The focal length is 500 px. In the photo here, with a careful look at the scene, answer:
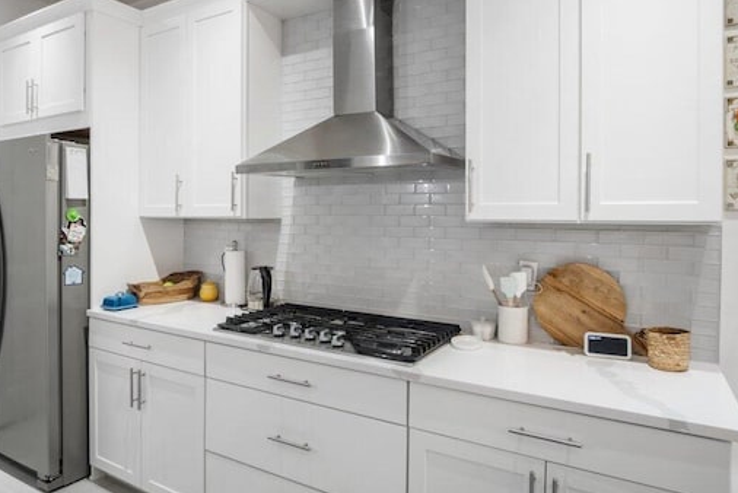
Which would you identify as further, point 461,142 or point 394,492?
point 461,142

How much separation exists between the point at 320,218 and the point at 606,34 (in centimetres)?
156

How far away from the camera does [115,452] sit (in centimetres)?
254

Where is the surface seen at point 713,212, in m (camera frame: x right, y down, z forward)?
(1.08, -0.11, 1.65)

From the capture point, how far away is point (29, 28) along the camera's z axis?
2858 millimetres

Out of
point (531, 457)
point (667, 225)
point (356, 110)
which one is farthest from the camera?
point (356, 110)

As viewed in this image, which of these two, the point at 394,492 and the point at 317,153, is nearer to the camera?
the point at 394,492

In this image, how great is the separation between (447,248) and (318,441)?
1.03 metres

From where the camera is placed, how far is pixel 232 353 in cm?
213

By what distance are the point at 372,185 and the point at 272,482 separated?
1433 millimetres

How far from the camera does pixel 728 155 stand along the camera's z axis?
1889 millimetres

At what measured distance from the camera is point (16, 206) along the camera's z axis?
8.40 feet

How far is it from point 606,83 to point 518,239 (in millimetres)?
736

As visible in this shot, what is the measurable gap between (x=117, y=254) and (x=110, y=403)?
2.67 ft

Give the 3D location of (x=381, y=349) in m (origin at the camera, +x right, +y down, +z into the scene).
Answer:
(0.04, 0.37, 1.84)

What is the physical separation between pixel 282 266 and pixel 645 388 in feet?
6.08

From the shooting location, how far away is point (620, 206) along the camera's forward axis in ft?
5.79

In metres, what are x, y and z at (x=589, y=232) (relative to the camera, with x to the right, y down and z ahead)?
(0.90, -0.06, 2.11)

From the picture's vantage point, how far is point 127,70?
109 inches

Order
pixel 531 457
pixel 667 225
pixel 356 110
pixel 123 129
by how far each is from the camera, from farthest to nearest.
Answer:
1. pixel 123 129
2. pixel 356 110
3. pixel 667 225
4. pixel 531 457

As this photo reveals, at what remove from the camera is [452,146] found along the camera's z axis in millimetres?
2376

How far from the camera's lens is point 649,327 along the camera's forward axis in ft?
6.66
